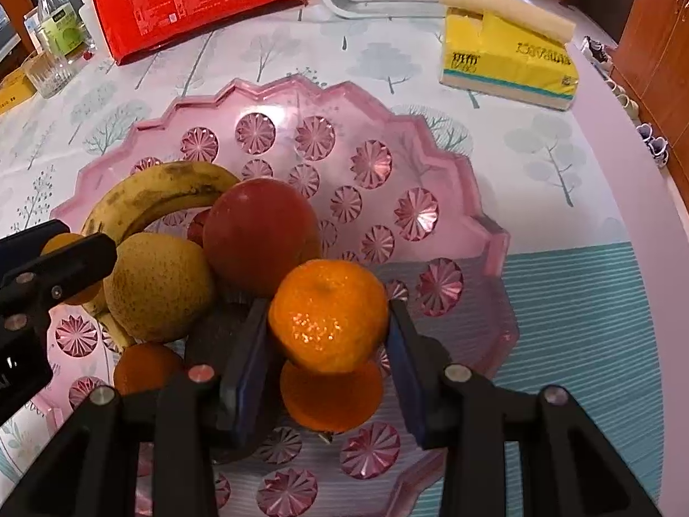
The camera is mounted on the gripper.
If the dimpled orange mandarin located at [328, 314] and the red fruit located at [260, 229] were towed in a line straight toward the camera, would the dimpled orange mandarin located at [328, 314] be in front?
Answer:
yes
If a depth image from this camera shows near things brighter, would the red fruit located at [260, 229] appear darker than the dimpled orange mandarin located at [328, 314]?
Answer:
yes
